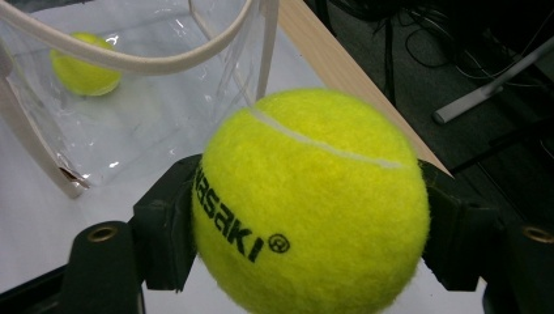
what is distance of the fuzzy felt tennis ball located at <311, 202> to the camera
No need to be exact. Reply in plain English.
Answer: Roughly 60 mm from the viewpoint.
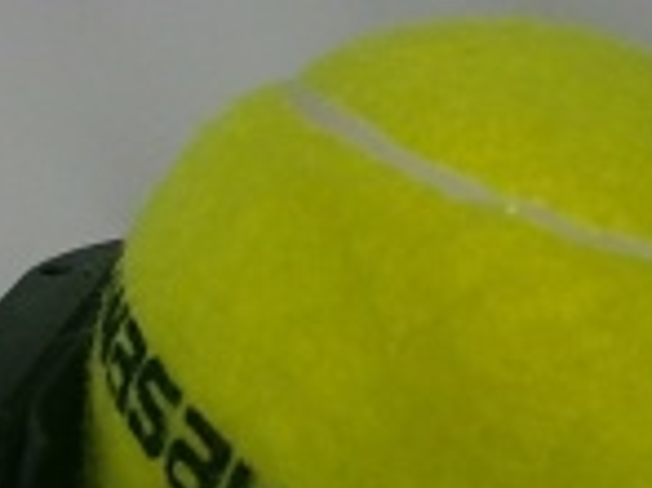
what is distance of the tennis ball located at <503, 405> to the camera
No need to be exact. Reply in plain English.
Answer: Roughly 58 mm from the viewpoint.
